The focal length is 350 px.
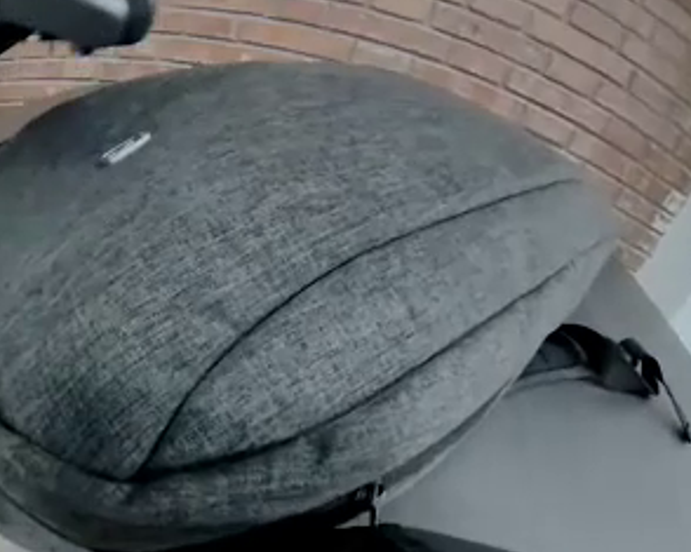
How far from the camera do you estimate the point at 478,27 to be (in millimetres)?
614

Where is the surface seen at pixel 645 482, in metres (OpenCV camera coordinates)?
(0.217, 0.140, 0.176)

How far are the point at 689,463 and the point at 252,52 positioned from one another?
0.940 metres

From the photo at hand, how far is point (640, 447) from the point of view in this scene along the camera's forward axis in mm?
203

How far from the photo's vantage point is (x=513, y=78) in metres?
0.648

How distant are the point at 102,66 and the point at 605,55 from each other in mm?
1092

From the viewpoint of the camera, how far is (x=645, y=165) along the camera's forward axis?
0.655m

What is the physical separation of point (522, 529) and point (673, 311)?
2.629 feet

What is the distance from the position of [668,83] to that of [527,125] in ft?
1.096

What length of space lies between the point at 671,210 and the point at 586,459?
0.850 meters

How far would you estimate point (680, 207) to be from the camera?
671mm

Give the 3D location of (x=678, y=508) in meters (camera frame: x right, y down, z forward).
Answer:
(0.244, 0.158, 0.158)

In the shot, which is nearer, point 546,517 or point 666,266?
point 546,517

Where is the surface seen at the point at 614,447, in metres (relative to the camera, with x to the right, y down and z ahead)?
(0.200, 0.119, 0.200)

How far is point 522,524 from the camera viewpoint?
145 mm

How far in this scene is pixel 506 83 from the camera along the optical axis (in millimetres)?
655

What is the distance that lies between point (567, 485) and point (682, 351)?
369 mm

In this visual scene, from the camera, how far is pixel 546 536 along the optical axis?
13.9 cm

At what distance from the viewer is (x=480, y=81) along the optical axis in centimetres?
66.4
